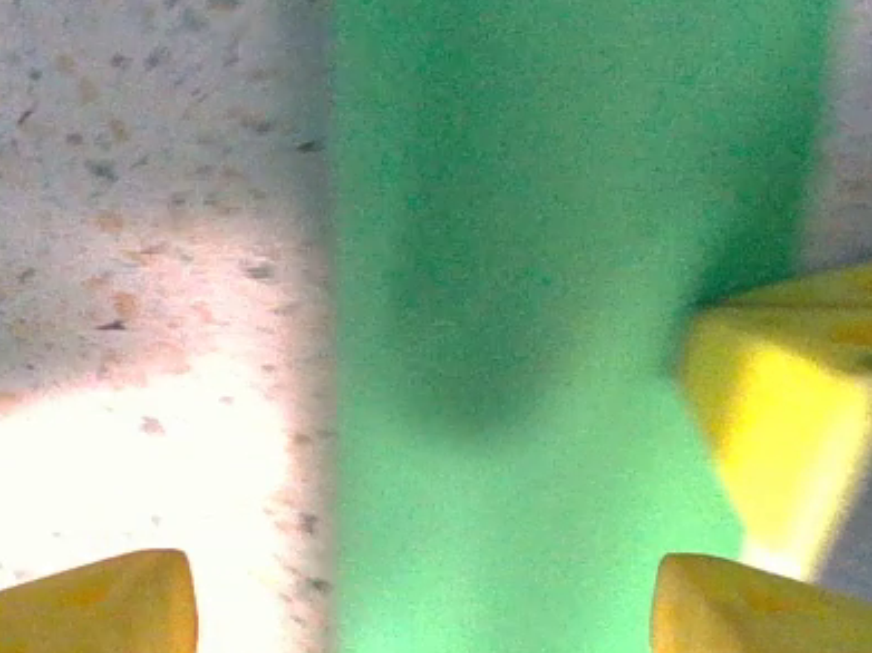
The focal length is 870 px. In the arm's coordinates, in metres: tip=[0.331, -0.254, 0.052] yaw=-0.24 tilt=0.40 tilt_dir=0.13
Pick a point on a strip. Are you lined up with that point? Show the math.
Strip: pixel (565, 192)
Spot straight below the gripper: (323, 429)
Gap right in the image ≈ 0.037 m
Gap up in the image ≈ 0.033 m
Image right, in the arm's axes = (cos(yaw), sin(yaw)) = (cos(-0.24), sin(-0.24)) = (0.971, -0.238)
Image up, in the arm's axes = (-sin(yaw), cos(yaw)) = (0.238, 0.971)
Move = gap right · image right + gap up · image up = 0.037 · (0.971, -0.238) + 0.033 · (0.238, 0.971) = (0.044, 0.023) m
New position = tip + move = (0.331, -0.254) + (0.044, 0.023) = (0.375, -0.231) m
Distance to move = √(0.044² + 0.023²) = 0.050 m
Lined up (within 0.02 m)? 0.050 ≥ 0.02, so no
